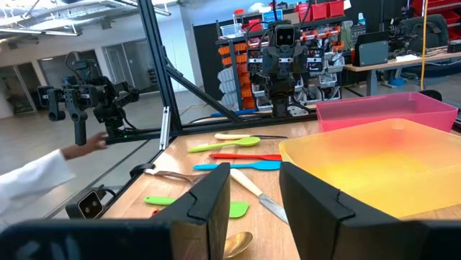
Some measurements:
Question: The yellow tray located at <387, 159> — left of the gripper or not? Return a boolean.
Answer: False

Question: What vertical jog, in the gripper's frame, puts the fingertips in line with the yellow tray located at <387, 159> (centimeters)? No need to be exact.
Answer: Go 15 cm down.

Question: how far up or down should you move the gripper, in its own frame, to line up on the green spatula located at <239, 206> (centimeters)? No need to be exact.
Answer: Move the gripper 20 cm down.

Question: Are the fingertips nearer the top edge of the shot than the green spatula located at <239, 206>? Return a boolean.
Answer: True.

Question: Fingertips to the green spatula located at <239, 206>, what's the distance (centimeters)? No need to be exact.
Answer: The gap is 30 cm.

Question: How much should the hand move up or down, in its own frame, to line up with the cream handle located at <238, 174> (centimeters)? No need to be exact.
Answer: Move the gripper 19 cm down.

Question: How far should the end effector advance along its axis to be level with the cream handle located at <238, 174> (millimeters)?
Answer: Around 313 mm to go.

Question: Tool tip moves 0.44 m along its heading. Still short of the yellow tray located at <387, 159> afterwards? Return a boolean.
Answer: False

